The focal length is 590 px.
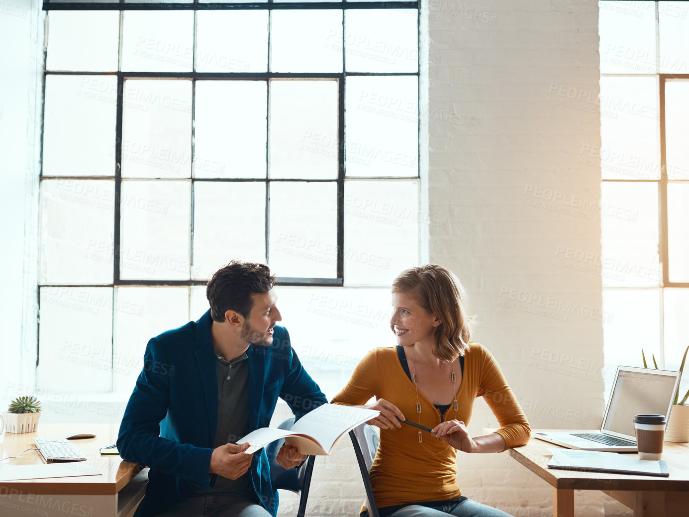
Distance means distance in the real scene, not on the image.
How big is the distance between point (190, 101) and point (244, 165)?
1.52ft

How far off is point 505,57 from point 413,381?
5.82 feet

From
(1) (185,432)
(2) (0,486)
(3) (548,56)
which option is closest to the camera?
(2) (0,486)

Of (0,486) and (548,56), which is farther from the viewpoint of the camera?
(548,56)

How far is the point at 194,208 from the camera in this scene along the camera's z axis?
3131 millimetres

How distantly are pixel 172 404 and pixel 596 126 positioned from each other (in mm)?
2372

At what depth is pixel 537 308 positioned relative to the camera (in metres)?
2.87

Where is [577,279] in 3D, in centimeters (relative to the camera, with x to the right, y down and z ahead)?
(114, 10, 288)

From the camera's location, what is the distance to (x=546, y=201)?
2.89 m

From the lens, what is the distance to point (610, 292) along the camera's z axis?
10.4 ft

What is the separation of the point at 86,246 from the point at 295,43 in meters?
1.57

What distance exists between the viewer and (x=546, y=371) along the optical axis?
2853 mm

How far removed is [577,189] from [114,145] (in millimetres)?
2414

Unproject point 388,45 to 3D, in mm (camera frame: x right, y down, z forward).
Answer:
(237, -1158, 3195)

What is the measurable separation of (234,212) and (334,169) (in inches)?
23.0

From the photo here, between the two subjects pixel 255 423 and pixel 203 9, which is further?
pixel 203 9

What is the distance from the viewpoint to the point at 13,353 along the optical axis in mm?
2937

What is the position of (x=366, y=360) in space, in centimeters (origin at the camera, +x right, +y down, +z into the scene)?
(8, 36, 210)

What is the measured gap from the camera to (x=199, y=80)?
318 centimetres

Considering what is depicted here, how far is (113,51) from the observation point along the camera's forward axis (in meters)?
3.18

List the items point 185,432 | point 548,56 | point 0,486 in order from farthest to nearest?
point 548,56 → point 185,432 → point 0,486

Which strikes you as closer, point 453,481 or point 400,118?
point 453,481

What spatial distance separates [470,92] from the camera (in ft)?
9.61
